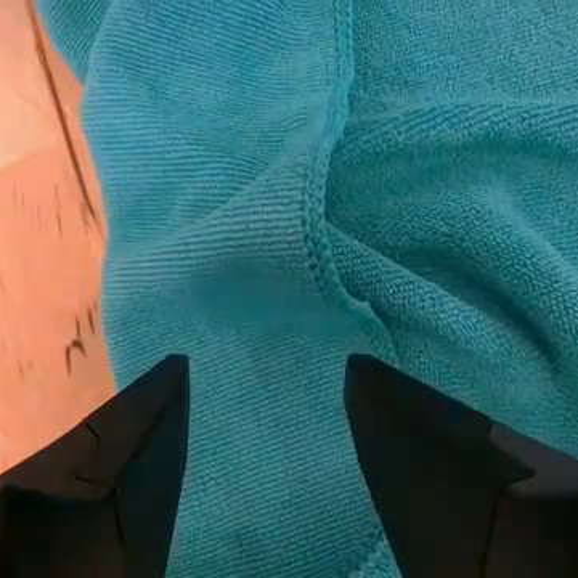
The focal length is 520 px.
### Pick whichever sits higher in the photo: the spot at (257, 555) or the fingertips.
the fingertips

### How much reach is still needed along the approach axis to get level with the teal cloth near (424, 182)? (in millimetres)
27 millimetres

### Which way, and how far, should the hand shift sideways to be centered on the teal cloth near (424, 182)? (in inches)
1.4 inches to the right

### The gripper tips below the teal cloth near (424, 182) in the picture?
yes

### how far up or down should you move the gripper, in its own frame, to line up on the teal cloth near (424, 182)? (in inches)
1.5 inches up

